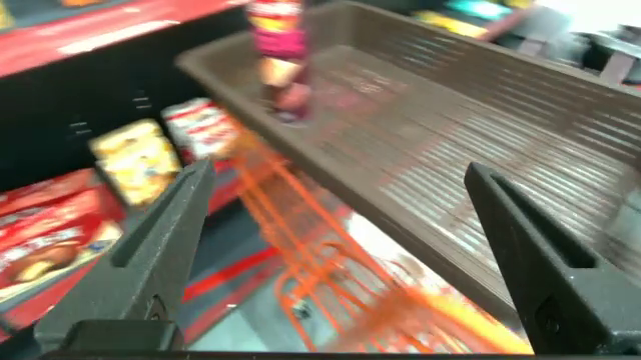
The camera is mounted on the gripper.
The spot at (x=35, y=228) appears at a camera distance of 56 centimetres.
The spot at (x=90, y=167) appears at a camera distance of 75 centimetres.
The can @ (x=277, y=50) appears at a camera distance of 39 centimetres.
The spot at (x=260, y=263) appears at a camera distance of 111 centimetres.
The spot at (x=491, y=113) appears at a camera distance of 50 centimetres.
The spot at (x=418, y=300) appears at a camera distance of 26 centimetres.
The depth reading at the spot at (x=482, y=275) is 24 centimetres.
